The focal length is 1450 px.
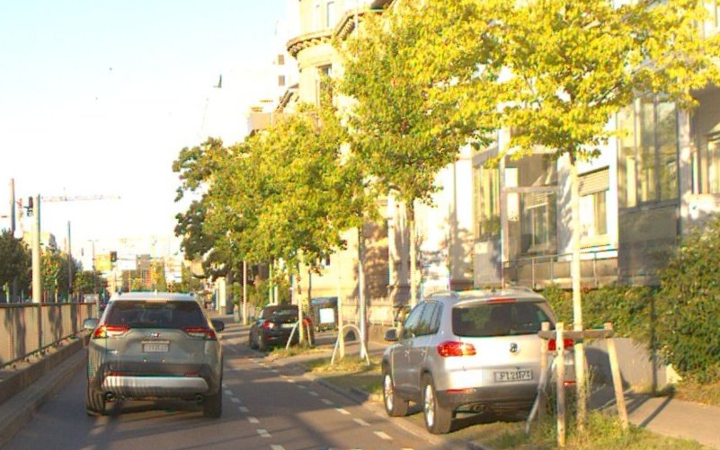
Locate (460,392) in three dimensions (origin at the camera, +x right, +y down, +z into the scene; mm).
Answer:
(1175, 1887, 17334)

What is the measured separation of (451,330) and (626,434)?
3457 mm

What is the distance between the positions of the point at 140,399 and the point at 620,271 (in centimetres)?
957

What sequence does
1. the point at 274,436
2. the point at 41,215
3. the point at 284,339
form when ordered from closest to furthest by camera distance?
the point at 274,436 < the point at 41,215 < the point at 284,339

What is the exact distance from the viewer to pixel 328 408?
71.9 feet

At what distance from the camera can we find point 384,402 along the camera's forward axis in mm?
22651

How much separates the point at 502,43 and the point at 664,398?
6939 mm

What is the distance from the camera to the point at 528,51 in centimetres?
1499

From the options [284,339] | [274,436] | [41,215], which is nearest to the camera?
[274,436]

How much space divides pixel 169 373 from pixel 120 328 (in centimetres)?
84

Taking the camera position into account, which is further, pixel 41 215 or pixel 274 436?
pixel 41 215

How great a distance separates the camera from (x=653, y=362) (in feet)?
71.5

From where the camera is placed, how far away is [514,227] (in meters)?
40.0

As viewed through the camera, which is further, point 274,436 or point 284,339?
point 284,339

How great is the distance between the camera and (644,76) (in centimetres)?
1528

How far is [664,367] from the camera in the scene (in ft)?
69.8

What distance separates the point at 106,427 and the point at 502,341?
4.95 metres

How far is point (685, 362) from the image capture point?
20758mm

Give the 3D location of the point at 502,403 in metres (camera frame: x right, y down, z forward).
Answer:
(1.69, 2.04, 17.52)

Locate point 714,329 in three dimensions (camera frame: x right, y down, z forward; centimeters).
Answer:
(464, 132, 1974)

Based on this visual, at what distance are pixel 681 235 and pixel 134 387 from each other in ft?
25.3

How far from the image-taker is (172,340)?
18479mm
